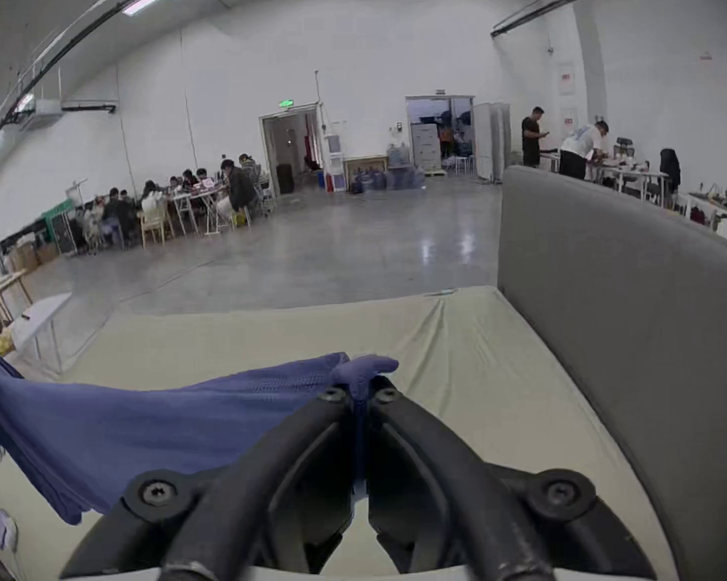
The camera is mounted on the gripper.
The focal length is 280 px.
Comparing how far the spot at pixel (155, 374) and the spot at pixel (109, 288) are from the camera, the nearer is the spot at pixel (155, 374).
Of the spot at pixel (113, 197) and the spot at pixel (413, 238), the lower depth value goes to the spot at pixel (413, 238).
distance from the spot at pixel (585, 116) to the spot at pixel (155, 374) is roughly 8.09 m
